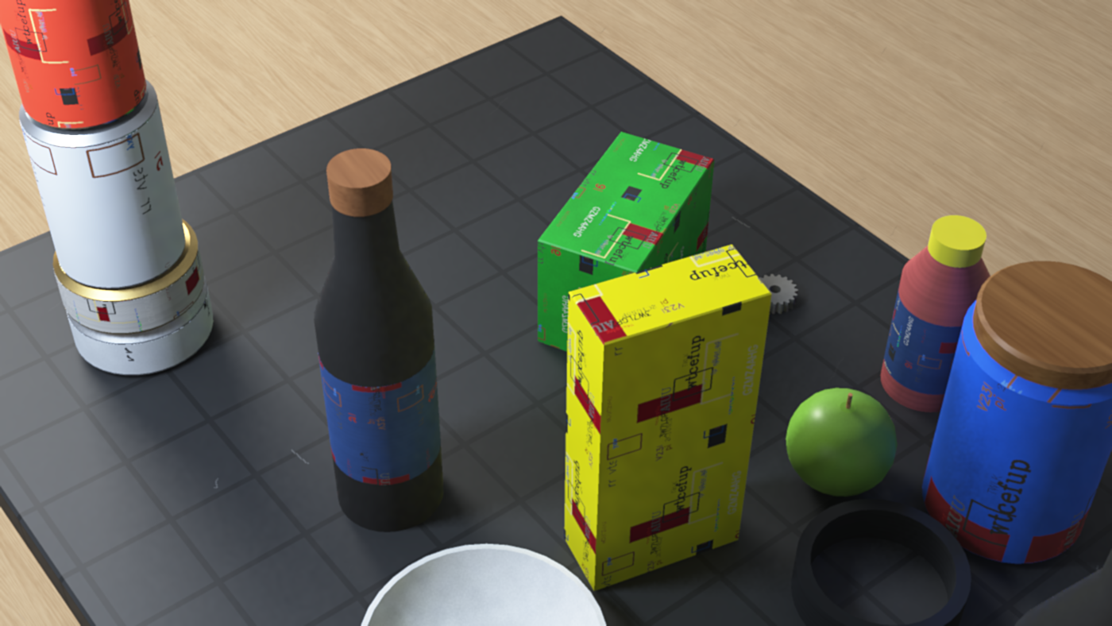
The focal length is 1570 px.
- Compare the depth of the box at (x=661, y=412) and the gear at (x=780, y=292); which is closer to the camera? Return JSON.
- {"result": "box"}
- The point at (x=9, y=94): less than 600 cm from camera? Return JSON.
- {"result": true}
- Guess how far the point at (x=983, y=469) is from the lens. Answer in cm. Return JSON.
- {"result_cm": 81.3}
